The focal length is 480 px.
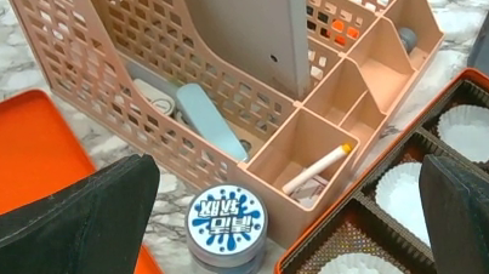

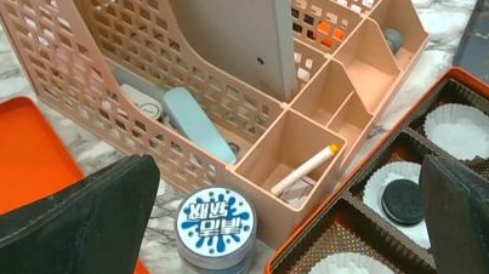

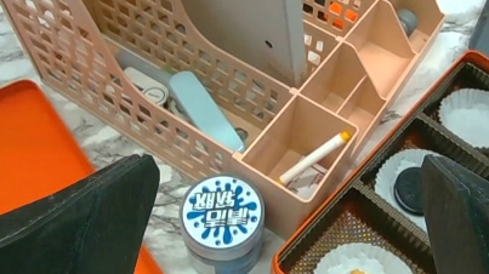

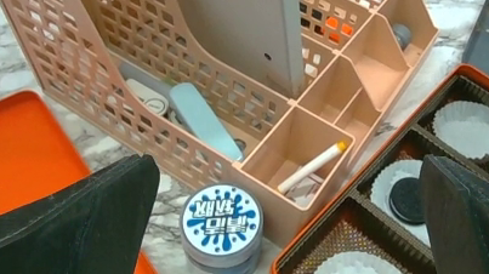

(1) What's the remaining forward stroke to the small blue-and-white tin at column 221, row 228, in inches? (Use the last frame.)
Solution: 3.2
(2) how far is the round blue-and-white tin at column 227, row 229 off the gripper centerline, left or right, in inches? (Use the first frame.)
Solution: 2.1 left
